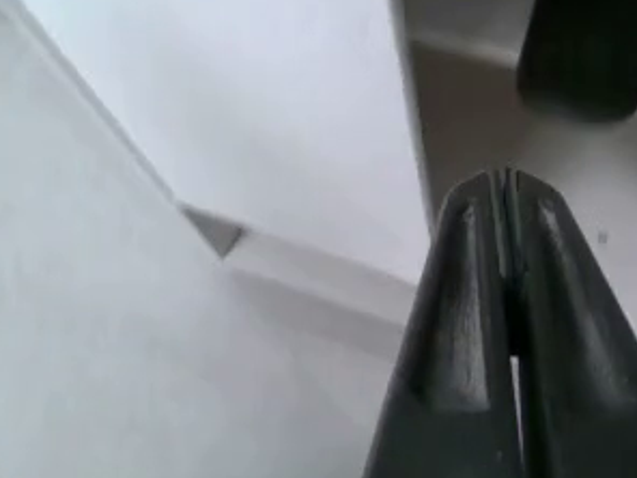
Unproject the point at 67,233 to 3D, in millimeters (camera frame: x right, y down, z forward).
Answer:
(-306, -7, 950)

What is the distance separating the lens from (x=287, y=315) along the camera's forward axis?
2.690 ft

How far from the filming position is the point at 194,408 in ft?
2.677

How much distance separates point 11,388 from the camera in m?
0.890

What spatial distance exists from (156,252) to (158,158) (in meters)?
0.215

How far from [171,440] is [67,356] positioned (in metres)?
0.167

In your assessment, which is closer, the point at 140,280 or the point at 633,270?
the point at 633,270

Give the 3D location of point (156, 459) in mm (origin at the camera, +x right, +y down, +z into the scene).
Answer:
(-172, 240, 810)

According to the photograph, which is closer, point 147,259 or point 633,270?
point 633,270

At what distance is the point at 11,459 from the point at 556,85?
739mm

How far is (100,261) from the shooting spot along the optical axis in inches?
36.12

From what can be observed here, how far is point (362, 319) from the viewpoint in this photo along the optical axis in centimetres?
79.8

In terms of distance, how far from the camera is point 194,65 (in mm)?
526

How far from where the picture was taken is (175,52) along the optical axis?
52.2cm

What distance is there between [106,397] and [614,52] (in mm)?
675

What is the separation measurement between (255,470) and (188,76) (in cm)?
43.2

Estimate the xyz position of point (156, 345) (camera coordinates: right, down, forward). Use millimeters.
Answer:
(-180, 121, 847)

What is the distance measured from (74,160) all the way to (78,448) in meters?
0.378

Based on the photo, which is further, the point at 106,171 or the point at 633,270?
the point at 106,171

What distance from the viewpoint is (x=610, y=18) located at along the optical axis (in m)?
0.410

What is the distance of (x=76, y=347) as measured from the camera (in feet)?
2.883
